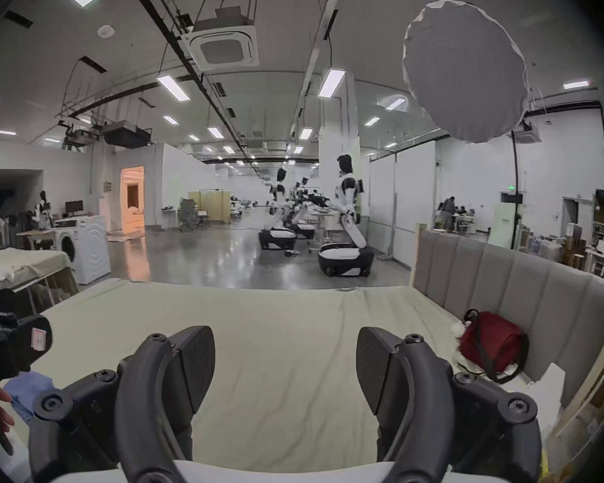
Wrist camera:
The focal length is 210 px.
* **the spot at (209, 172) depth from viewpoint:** 299.5 inches.
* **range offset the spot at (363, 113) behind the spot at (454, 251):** 256.6 inches.
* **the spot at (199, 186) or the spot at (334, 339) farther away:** The spot at (199, 186).
